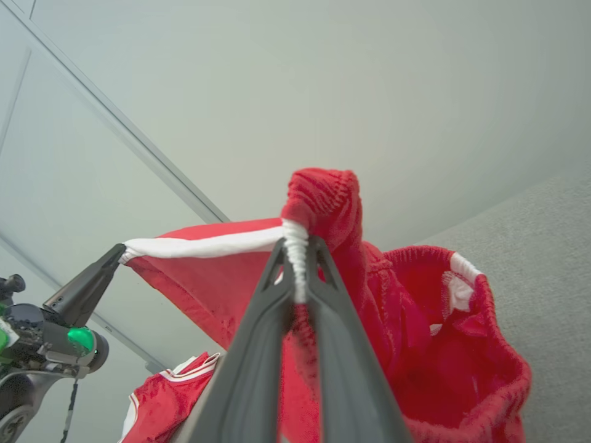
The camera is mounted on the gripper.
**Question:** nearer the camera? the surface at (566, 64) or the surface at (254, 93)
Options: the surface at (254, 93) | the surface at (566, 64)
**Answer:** the surface at (566, 64)

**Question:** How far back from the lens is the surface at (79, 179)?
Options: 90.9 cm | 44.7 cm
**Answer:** 90.9 cm

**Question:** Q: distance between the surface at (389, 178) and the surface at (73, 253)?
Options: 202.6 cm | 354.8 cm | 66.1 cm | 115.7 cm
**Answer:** 115.7 cm

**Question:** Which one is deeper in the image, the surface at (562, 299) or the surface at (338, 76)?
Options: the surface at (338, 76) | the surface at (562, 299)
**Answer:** the surface at (338, 76)

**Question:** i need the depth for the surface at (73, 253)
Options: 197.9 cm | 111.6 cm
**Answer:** 111.6 cm

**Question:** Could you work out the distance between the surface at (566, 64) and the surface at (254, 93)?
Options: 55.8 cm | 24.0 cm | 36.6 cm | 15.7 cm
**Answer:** 55.8 cm

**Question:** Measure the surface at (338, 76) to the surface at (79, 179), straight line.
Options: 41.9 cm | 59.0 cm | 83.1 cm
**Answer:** 83.1 cm

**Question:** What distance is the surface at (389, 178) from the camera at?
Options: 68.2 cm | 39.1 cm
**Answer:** 68.2 cm

